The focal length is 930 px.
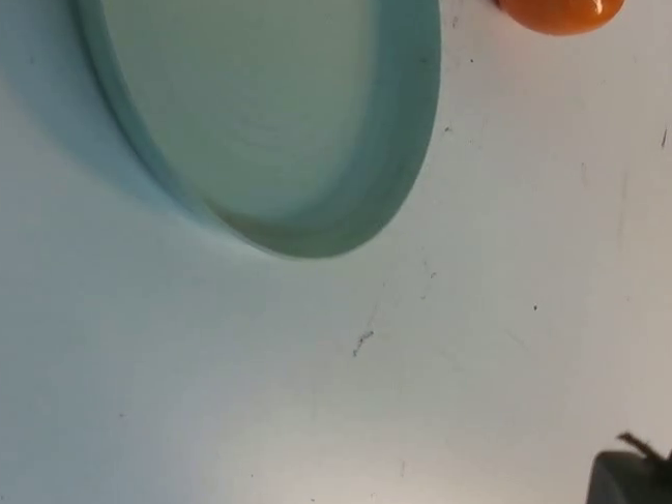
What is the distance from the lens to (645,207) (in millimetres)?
713

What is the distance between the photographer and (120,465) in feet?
0.956

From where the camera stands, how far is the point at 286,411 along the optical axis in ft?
1.190

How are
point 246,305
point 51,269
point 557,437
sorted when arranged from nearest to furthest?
1. point 51,269
2. point 246,305
3. point 557,437

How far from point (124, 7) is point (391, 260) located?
19.0cm

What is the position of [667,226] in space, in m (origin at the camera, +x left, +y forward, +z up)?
(-0.261, 0.756, 0.020)

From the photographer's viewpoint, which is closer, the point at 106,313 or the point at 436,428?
the point at 106,313

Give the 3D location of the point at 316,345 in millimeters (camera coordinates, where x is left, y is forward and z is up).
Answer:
(8, 375, -38)

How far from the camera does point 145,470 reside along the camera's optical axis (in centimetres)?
30.0

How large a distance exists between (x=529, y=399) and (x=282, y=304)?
0.784 feet

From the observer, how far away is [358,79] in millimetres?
363

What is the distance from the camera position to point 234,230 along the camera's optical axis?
0.296m

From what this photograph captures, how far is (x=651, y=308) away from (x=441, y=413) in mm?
324

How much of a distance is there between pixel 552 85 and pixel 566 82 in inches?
0.89

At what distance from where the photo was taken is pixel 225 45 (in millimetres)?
302

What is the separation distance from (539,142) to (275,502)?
0.953 feet

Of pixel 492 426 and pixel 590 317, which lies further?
pixel 590 317

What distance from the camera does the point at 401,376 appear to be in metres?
0.431

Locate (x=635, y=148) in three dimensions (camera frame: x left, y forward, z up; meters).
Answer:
(-0.217, 0.696, 0.075)

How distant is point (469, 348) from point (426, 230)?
0.077 meters

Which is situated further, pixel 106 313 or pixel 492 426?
pixel 492 426

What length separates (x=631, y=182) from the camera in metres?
0.687

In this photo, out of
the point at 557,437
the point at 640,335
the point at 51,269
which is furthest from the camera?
the point at 640,335
